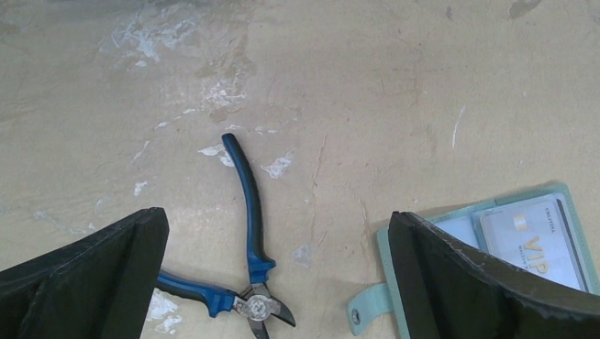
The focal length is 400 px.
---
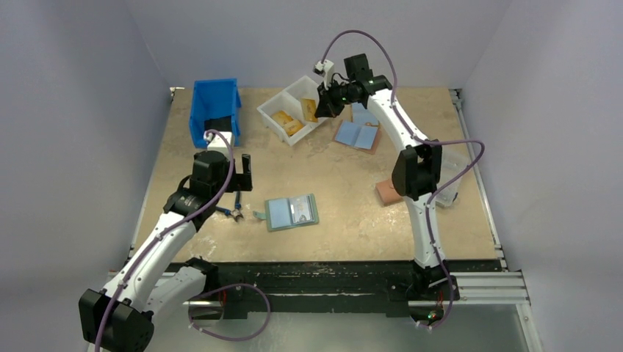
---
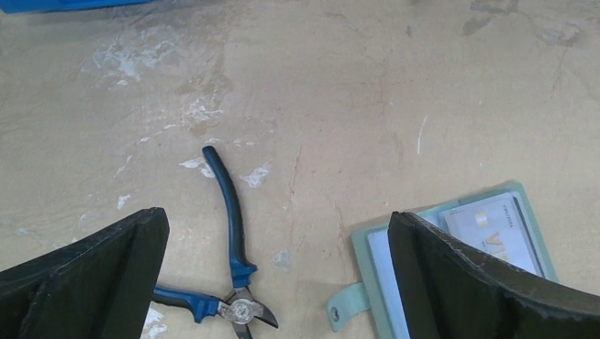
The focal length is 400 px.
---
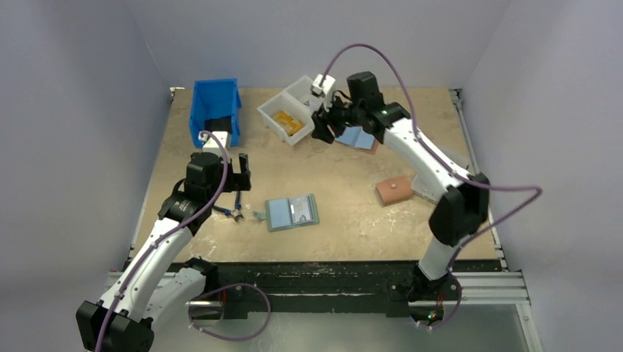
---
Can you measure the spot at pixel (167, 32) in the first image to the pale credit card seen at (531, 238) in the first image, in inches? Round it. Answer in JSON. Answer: {"result_in": 13}
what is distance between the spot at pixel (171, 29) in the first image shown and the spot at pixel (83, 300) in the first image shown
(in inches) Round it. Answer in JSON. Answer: {"result_in": 11}
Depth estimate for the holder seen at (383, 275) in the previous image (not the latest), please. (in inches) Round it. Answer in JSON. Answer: {"result_in": 12}
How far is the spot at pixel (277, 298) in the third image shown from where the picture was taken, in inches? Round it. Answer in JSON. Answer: {"result_in": 12}
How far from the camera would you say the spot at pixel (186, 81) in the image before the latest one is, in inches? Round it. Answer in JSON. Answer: {"result_in": 13}
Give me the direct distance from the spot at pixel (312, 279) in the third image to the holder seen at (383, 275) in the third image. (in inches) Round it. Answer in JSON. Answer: {"result_in": 2}
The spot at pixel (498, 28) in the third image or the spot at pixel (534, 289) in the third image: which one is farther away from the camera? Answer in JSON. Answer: {"result": "spot at pixel (498, 28) in the third image"}
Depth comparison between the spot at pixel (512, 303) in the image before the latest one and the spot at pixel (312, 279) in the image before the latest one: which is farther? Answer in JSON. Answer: {"result": "spot at pixel (312, 279) in the image before the latest one"}
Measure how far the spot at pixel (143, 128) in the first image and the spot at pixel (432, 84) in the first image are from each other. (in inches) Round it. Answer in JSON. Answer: {"result_in": 9}
